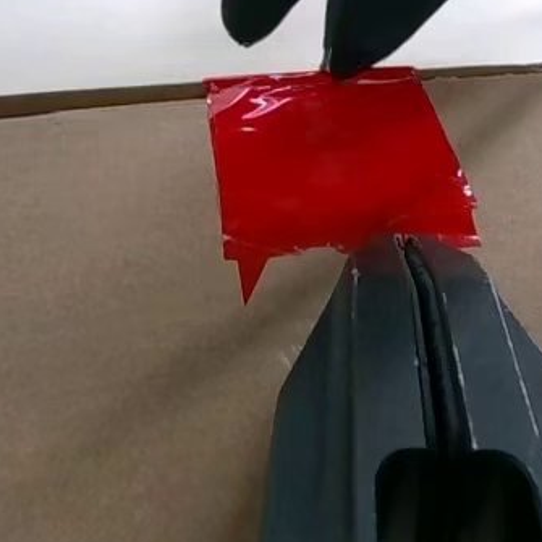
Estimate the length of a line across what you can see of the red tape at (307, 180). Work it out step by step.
Actual span ≈ 4.9 cm
Edges: (218, 191), (458, 164)
Span in pixels = √((458 - 218)² + (191 - 164)²) = 242 px
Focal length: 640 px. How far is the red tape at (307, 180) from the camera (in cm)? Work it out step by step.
Distance = focal length × actual span / span in pixels = 640 × 4.9 / 242 = 13.0 cm
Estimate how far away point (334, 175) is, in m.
0.13
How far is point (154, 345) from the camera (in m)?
0.10
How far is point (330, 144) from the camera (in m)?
0.13
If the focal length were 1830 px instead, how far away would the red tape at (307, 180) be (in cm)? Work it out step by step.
Distance = focal length × actual span / span in pixels = 1830 × 4.9 / 242 = 37.1 cm
